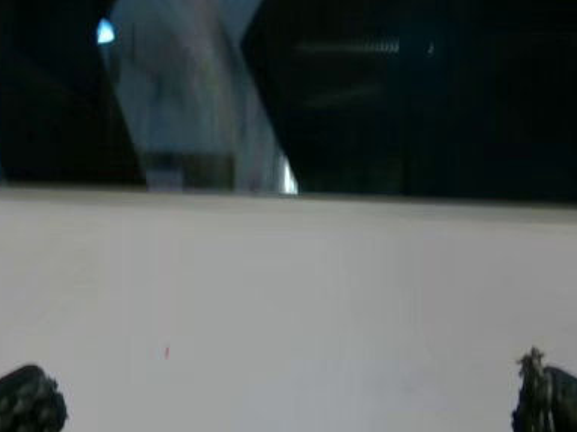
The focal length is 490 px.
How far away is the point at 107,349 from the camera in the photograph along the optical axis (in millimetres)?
653

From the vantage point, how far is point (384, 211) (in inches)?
24.99

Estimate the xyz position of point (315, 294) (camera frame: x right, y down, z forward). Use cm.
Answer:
(3.5, 10.1, 63.4)

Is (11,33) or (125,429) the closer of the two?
(125,429)

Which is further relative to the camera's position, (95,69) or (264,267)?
(95,69)

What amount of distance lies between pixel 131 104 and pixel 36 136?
14.3cm

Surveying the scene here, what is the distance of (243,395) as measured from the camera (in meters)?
0.63

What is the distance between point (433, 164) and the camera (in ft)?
2.11

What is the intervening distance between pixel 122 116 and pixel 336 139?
0.978 feet

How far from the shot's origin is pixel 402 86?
65.2 cm

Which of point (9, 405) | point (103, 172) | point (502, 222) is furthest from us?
point (103, 172)

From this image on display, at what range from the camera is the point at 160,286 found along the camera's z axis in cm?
65.2

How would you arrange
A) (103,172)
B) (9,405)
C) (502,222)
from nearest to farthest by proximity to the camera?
(9,405), (502,222), (103,172)

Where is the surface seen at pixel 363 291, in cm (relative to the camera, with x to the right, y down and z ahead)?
(9.7, 9.7, 62.9)

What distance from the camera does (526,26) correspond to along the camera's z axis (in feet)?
2.10

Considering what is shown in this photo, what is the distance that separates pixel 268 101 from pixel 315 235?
193mm

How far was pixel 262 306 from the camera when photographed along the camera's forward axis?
2.095 ft

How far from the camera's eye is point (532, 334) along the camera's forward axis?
0.61 metres

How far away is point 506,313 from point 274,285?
298mm

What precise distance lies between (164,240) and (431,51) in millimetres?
436

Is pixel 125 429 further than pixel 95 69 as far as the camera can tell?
No

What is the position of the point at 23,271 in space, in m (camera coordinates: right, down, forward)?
(-0.361, 0.076, 0.667)

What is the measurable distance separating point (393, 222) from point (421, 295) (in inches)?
3.95
